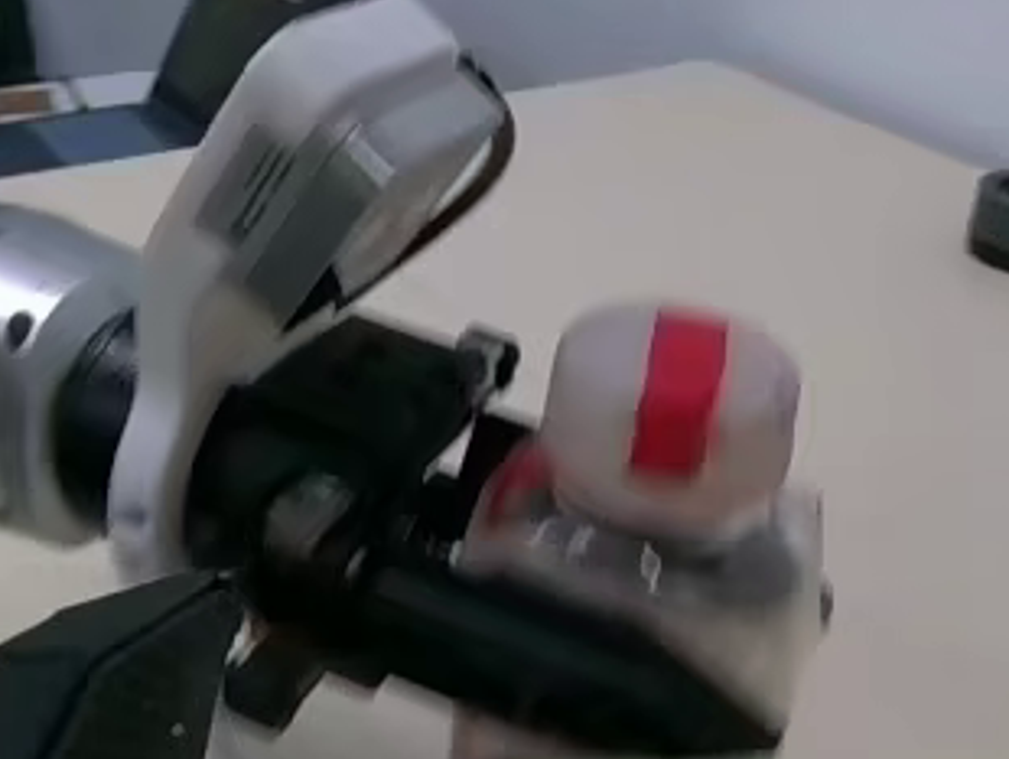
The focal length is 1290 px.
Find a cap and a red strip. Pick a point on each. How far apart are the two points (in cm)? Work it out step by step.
Cap: at (668, 421), depth ≈ 20.0 cm
Red strip: at (691, 343), depth ≈ 21.0 cm
Difference across the image ≈ 1.4 cm
Depth difference = 21.0 - 20.0 = 1.0 cm
Distance = √(difference across the image² + depth difference²) = √(1.4² + 1.0²) = 1.7 cm
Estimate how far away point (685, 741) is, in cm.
20.3
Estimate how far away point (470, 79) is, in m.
0.217
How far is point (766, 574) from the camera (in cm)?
21.6
